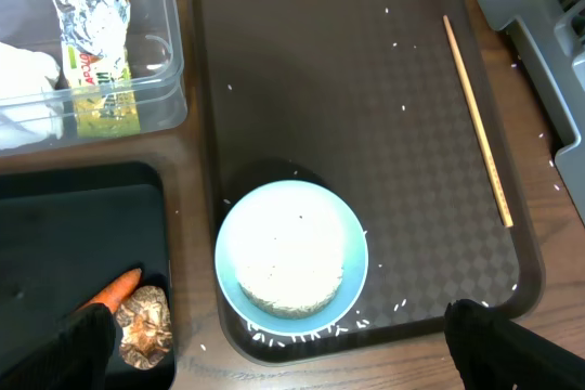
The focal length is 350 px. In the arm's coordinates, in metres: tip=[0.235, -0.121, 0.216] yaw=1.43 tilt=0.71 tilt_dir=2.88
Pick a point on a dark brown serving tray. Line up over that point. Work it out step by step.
Dark brown serving tray: pixel (335, 107)
Where the gripper would land: (252, 295)
Offset right in the picture ≈ 0.079 m
Offset up in the picture ≈ 0.182 m
Picture right, in the arm's axes = (cos(yaw), sin(yaw)) = (cos(1.43), sin(1.43)) = (0.140, 0.990)
Picture up, in the arm's axes = (-sin(yaw), cos(yaw)) = (-0.990, 0.140)
Move = offset right * picture right + offset up * picture up = 0.079 * (0.140, 0.990) + 0.182 * (-0.990, 0.140) = (-0.169, 0.104) m
Target = tip + move = (0.235, -0.121) + (-0.169, 0.104) = (0.066, -0.017) m
Distance to move = sqrt((-0.169)^2 + 0.104^2) = 0.198 m
Lined up before the move (within 0.02 m)? 0.198 >= 0.02, so no
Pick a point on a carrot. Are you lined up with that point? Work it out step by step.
Carrot: pixel (118, 290)
Where the gripper would land: (252, 295)
Offset right in the picture ≈ -0.107 m
Offset up in the picture ≈ 0.002 m
Picture right, in the arm's axes = (cos(yaw), sin(yaw)) = (cos(1.43), sin(1.43)) = (0.140, 0.990)
Picture up, in the arm's axes = (-sin(yaw), cos(yaw)) = (-0.990, 0.140)
Move = offset right * picture right + offset up * picture up = -0.107 * (0.140, 0.990) + 0.002 * (-0.990, 0.140) = (-0.017, -0.106) m
Target = tip + move = (0.235, -0.121) + (-0.017, -0.106) = (0.218, -0.227) m
Distance to move = sqrt((-0.017)^2 + (-0.106)^2) = 0.107 m
Lined up (within 0.02 m)? 0.107 >= 0.02, so no
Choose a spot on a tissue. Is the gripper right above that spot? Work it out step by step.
Tissue: pixel (8, 72)
Where the gripper would land: (252, 295)
Offset right in the picture ≈ -0.226 m
Offset up in the picture ≈ 0.192 m
Picture right, in the arm's axes = (cos(yaw), sin(yaw)) = (cos(1.43), sin(1.43)) = (0.140, 0.990)
Picture up, in the arm's axes = (-sin(yaw), cos(yaw)) = (-0.990, 0.140)
Move = offset right * picture right + offset up * picture up = -0.226 * (0.140, 0.990) + 0.192 * (-0.990, 0.140) = (-0.222, -0.197) m
Target = tip + move = (0.235, -0.121) + (-0.222, -0.197) = (0.013, -0.318) m
Distance to move = sqrt((-0.222)^2 + (-0.197)^2) = 0.297 m
Lined up (within 0.02 m)? 0.297 >= 0.02, so no
